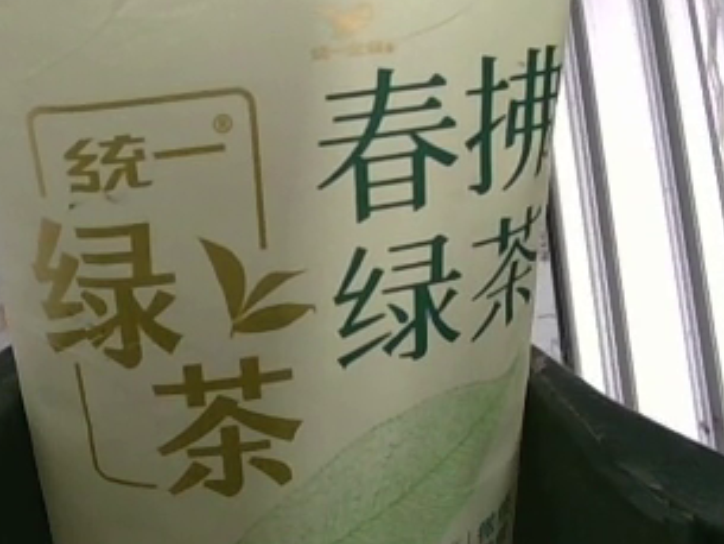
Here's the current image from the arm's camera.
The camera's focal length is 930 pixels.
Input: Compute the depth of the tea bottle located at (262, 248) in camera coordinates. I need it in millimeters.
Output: About 86 millimeters.
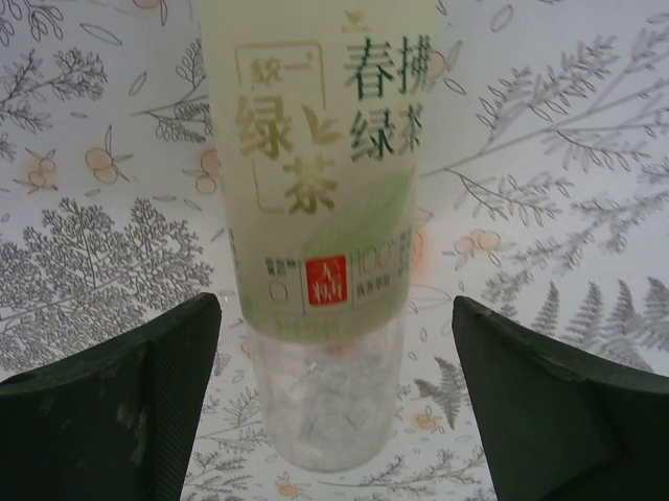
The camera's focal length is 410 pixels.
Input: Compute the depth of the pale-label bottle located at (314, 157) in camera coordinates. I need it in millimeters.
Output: About 104 millimeters.
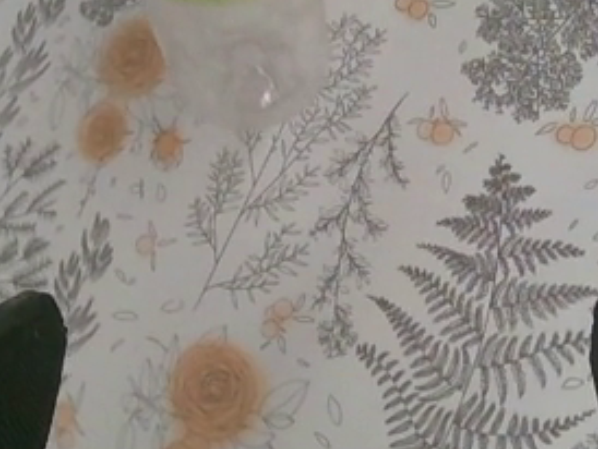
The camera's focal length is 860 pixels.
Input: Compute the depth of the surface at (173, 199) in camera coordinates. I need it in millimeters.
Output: About 412 millimeters.
